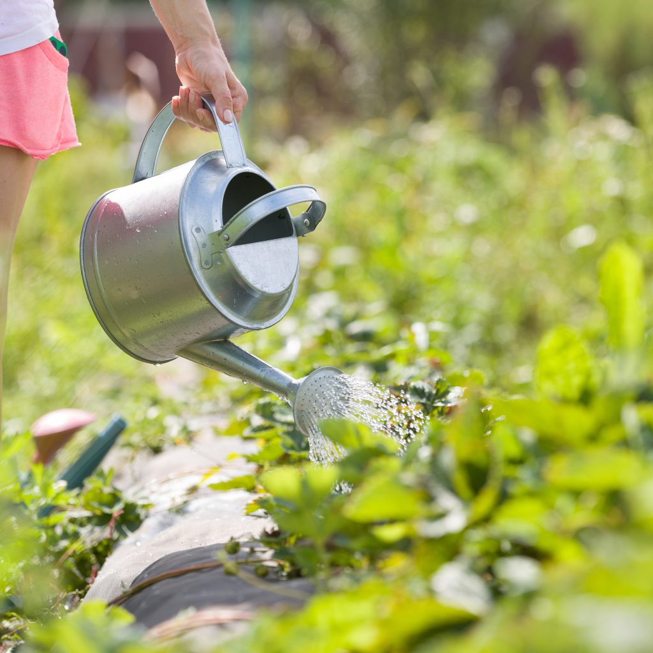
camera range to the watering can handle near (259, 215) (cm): 158
